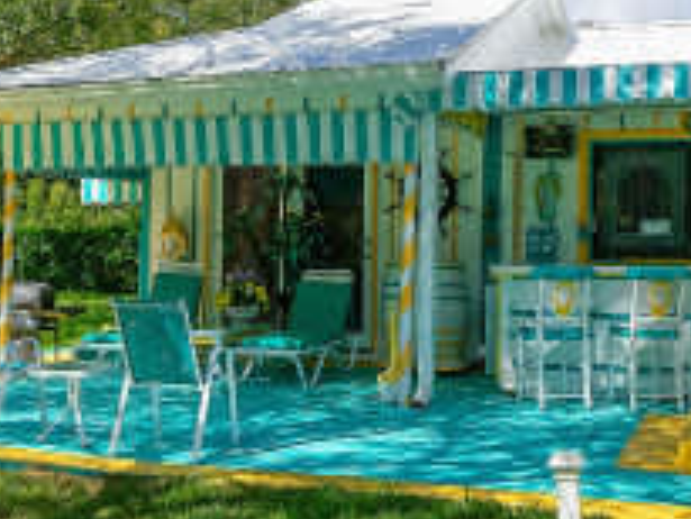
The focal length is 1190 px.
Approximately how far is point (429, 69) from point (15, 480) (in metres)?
4.61

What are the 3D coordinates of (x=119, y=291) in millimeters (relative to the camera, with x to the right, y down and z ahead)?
(-4877, 697, 25377)

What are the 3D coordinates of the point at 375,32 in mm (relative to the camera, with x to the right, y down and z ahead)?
(268, -2192, 11576)

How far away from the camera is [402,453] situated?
336 inches

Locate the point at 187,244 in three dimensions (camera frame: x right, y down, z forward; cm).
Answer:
(-190, -18, 1416)

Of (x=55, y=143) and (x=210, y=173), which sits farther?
(x=210, y=173)

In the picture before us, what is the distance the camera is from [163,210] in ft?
46.9

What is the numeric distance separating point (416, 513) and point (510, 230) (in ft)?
22.7

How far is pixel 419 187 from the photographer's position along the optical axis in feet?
33.5

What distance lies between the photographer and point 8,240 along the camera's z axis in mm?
11283

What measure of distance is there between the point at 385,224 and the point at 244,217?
1758 millimetres

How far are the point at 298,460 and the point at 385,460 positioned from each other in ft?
1.93

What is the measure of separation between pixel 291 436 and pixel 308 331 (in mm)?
2419

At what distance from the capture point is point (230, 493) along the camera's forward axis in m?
7.16

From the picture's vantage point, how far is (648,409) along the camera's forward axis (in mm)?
11006

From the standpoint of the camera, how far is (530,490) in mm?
7418

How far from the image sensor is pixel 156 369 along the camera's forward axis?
319 inches

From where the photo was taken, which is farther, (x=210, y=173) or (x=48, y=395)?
(x=210, y=173)

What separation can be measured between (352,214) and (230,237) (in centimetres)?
150

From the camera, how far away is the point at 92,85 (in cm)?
1067
